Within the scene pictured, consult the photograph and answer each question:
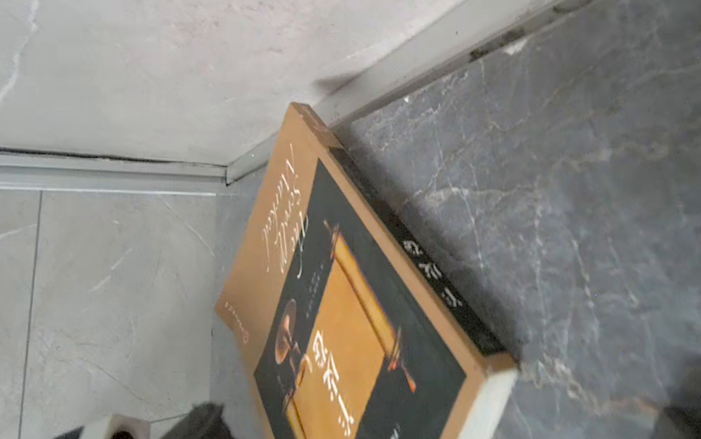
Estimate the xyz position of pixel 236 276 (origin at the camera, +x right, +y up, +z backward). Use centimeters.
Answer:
(-7.3, -3.4, -33.5)

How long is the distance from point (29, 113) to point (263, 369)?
0.28 metres

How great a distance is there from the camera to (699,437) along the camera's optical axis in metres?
0.07

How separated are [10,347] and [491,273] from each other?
2.036 feet

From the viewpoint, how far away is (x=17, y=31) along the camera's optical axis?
0.25 meters

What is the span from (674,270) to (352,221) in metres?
0.14

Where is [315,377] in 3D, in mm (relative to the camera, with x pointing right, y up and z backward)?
(-14, -68, -232)

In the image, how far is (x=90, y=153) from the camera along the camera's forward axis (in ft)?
1.91

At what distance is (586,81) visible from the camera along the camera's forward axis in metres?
0.11

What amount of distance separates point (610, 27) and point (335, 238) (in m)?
0.15

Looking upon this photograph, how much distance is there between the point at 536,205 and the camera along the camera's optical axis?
0.12 m

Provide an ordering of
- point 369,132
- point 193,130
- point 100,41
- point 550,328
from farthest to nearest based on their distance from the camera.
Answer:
point 193,130 → point 100,41 → point 369,132 → point 550,328

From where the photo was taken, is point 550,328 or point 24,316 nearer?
point 550,328

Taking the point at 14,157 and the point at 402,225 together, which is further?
the point at 14,157

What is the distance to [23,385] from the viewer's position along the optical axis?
60.4 centimetres

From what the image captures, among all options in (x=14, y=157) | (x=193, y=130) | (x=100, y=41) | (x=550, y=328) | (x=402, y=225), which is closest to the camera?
(x=550, y=328)

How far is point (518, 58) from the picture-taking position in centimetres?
12.8

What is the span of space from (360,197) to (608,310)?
11.6 cm

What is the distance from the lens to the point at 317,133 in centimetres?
25.1

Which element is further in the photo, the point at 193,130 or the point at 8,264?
the point at 8,264

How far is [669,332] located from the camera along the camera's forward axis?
0.291 ft

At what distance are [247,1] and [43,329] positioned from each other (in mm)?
543

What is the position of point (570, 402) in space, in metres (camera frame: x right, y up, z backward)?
(0.057, -0.044, -0.114)
